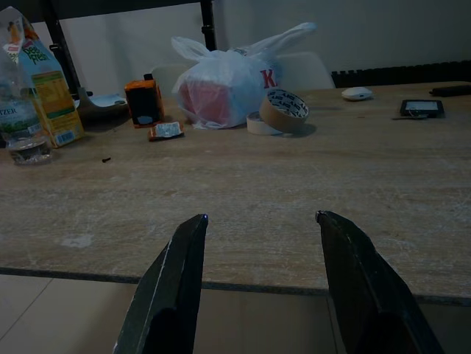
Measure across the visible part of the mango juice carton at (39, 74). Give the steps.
True span ≈ 6.7 cm
Opposite edges: (25, 82), (59, 64)
Span in the image = √((59 - 25)² + (82 - 64)²) = 38 px
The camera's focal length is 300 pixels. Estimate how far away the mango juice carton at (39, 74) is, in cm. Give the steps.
Distance from the camera = focal length · true span / span in the image = 300 · 6.7 / 38 = 52.9 cm
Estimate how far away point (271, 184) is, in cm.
35.4
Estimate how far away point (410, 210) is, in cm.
28.2
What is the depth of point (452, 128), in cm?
45.4
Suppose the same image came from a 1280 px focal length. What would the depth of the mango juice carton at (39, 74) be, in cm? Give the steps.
Distance from the camera = focal length · true span / span in the image = 1280 · 6.7 / 38 = 225.7 cm
